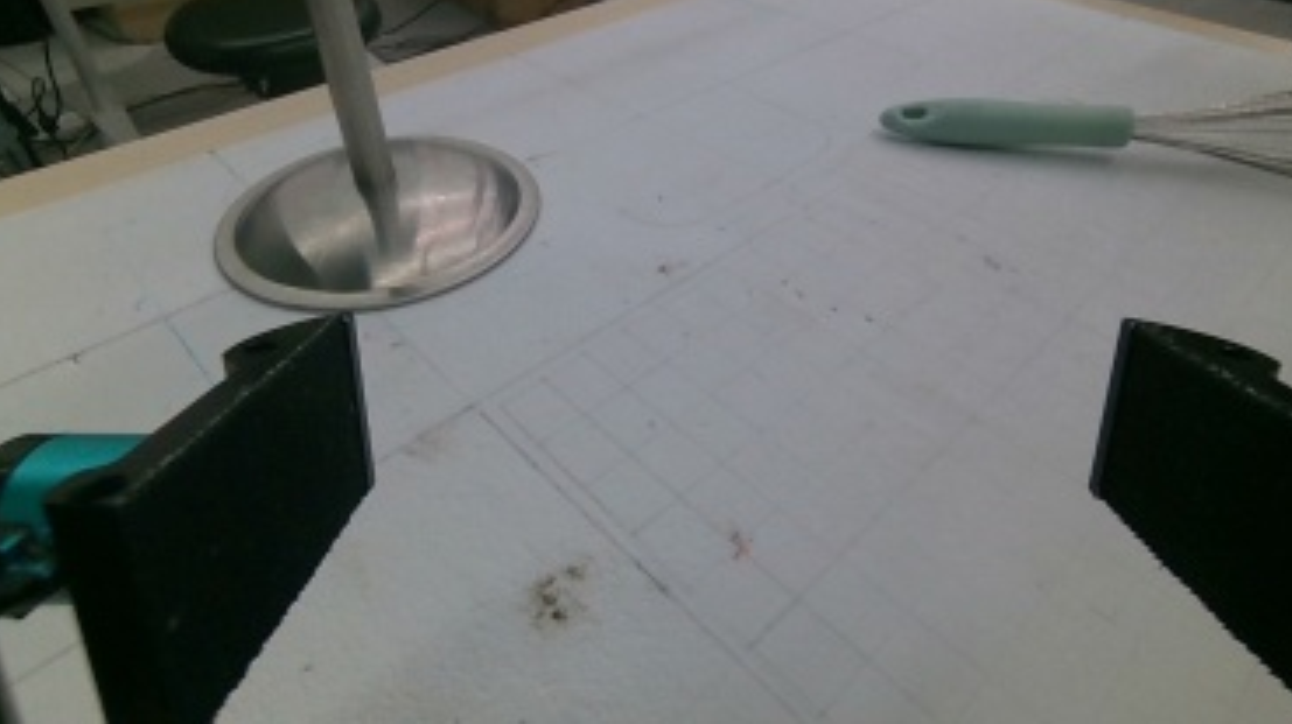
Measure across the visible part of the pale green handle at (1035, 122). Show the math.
Physical span ≈ 12.5 cm
Opposite edges: (884, 122), (1132, 122)
Span in the image = 1132 - 884 = 248 px
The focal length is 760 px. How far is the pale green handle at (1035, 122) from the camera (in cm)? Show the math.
Distance = focal length · physical span / span in the image = 760 · 12.5 / 248 = 38.3 cm
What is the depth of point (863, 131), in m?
0.435
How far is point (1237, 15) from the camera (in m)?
2.459
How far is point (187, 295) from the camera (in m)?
0.313
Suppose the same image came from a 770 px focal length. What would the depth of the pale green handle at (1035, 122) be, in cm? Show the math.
Distance = focal length · physical span / span in the image = 770 · 12.5 / 248 = 38.8 cm
